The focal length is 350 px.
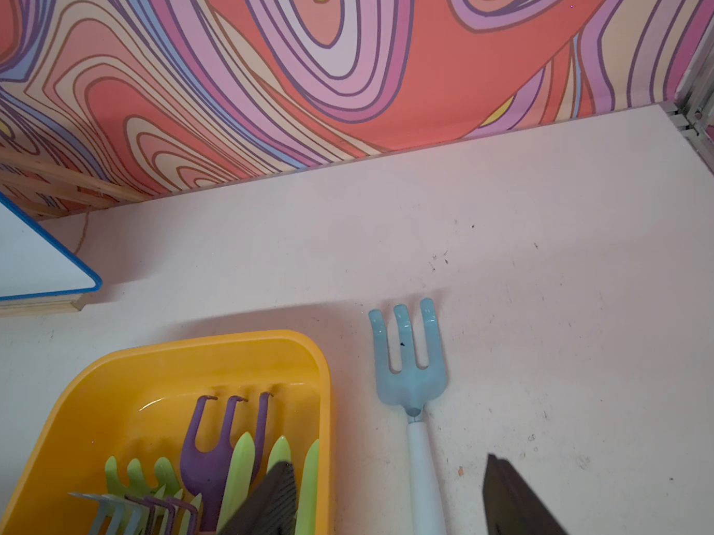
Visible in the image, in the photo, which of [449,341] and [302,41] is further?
[302,41]

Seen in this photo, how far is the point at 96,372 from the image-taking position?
336 millimetres

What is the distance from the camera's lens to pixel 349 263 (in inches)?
16.43

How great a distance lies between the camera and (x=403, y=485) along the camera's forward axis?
277 mm

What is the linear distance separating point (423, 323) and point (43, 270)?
0.41 meters

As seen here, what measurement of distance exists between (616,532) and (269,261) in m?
0.41

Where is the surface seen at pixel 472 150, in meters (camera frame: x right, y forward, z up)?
(0.163, 0.472, 0.151)

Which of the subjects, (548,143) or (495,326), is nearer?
(495,326)

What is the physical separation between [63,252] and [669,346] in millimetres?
590

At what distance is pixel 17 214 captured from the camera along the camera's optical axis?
1.183 feet

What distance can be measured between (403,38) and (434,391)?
1.270 feet

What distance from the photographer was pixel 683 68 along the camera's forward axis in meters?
0.41

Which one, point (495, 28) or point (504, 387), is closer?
point (504, 387)

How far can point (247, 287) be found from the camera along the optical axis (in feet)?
1.42

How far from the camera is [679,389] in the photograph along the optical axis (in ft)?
0.85

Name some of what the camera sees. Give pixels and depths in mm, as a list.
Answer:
- light blue rake (411, 371): 321 mm
- purple rake (217, 455): 310 mm

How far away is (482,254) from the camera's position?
0.38 m

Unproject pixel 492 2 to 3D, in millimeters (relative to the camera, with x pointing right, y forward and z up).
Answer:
(158, 396, 283)
